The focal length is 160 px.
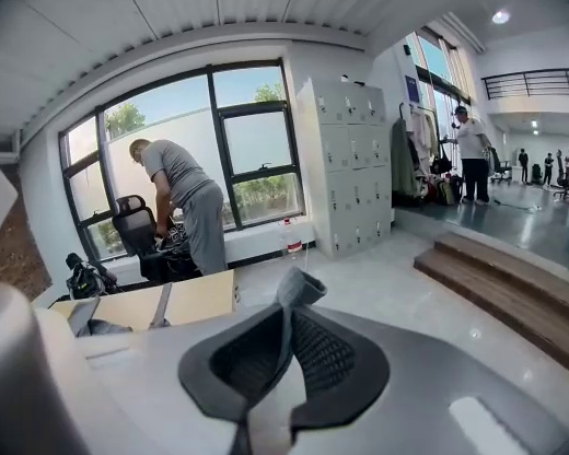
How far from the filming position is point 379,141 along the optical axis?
1447 mm

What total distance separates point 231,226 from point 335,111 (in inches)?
69.97

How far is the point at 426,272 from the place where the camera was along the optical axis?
116.3 centimetres

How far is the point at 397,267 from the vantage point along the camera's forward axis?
4.539ft

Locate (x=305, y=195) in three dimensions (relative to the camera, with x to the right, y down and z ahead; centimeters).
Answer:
(27.3, -41.5, 206.9)

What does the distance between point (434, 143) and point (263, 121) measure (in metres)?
2.309

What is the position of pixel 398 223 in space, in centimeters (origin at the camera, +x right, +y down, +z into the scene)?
(161.8, -5.0, 204.0)

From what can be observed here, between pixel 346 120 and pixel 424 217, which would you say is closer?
pixel 346 120

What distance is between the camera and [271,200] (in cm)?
225.7

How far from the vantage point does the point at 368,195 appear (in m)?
1.585

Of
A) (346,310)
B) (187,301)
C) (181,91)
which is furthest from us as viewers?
(181,91)

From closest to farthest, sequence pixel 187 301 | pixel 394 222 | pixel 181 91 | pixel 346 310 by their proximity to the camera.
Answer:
pixel 187 301 < pixel 346 310 < pixel 181 91 < pixel 394 222

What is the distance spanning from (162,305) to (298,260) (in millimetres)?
1579

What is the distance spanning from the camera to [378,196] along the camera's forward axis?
1.620m

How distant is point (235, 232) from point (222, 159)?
92.0cm

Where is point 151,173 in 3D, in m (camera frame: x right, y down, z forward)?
(-0.874, -0.350, 0.890)

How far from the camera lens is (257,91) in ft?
5.587

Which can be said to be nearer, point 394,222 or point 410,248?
point 410,248

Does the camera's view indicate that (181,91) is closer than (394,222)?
Yes

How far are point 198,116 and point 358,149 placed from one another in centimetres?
187.4

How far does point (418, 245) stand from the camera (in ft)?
5.229

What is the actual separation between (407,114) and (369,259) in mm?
2000

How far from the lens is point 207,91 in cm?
157.2
